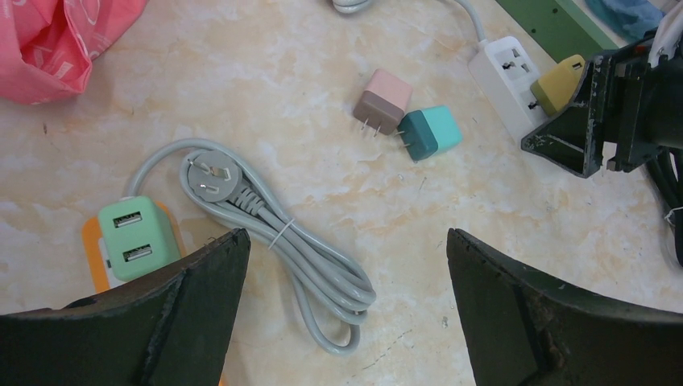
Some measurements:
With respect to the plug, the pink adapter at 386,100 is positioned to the left in the frame.
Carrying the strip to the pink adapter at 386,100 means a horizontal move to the left in the frame.
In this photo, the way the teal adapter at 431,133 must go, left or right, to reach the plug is right.
